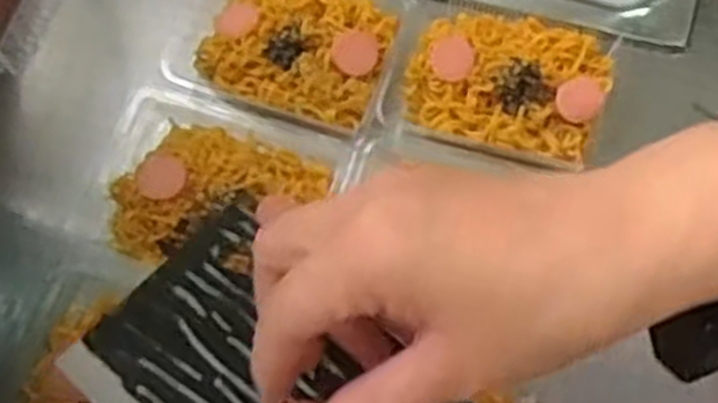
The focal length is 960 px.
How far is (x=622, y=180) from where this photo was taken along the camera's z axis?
24.9cm

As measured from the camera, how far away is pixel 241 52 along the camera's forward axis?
1.613 feet

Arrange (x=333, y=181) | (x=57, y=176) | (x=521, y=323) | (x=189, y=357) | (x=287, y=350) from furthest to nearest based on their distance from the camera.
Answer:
(x=57, y=176) → (x=333, y=181) → (x=189, y=357) → (x=287, y=350) → (x=521, y=323)

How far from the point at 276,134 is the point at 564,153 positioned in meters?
0.14

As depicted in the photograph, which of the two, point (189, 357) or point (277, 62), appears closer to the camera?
point (189, 357)

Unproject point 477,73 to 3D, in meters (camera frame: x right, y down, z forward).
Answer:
(0.060, -0.064, 0.477)

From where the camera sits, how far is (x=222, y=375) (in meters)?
0.30

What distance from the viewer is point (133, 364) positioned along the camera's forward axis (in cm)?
30.3

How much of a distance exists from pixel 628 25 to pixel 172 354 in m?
0.31

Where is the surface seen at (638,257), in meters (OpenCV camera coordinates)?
(0.072, 0.014, 0.240)

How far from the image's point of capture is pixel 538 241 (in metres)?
0.24

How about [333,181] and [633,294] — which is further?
[333,181]

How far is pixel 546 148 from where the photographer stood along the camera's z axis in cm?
46.9

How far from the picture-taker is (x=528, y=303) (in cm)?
23.9

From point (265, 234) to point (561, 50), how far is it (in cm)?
25.3

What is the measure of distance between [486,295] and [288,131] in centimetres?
25.9

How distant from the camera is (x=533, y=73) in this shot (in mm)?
471

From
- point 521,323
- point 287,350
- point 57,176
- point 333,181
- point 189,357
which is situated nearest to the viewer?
point 521,323

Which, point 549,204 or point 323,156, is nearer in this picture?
point 549,204

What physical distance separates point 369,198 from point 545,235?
0.155 ft

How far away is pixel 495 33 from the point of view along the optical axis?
49.1cm

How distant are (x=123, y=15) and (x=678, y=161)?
37.1cm

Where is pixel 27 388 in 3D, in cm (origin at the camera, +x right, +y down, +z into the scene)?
(-14.7, 8.4, 44.2)
